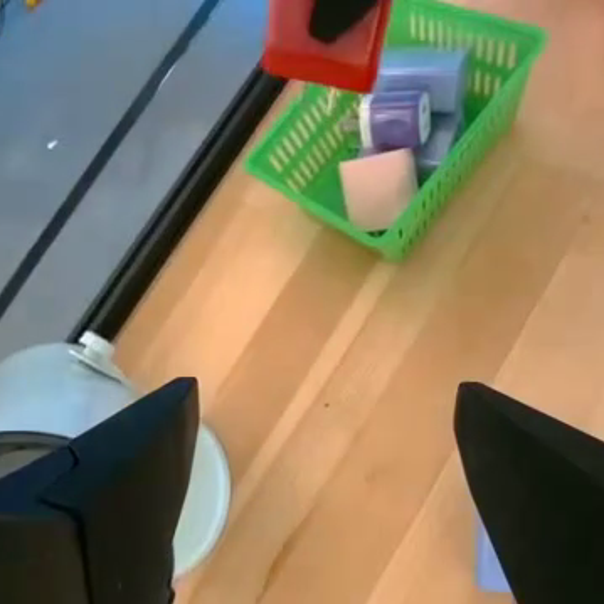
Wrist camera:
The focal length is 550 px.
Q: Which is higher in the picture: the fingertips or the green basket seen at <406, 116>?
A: the green basket seen at <406, 116>
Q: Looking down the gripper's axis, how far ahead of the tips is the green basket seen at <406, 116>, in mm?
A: 229 mm
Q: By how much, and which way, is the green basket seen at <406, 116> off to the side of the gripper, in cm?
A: right 6.4 cm
